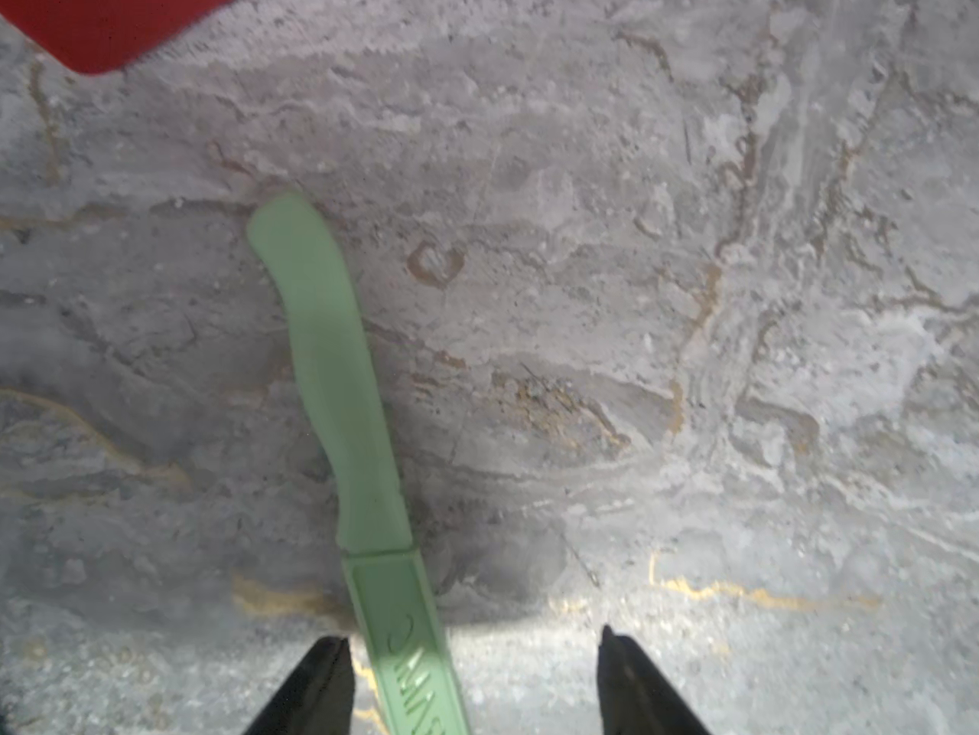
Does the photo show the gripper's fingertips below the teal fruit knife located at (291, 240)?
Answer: yes
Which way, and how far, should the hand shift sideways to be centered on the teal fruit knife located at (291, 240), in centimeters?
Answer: 4.7 cm to the left
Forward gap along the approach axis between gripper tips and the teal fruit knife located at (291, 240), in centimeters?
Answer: 7.0 cm
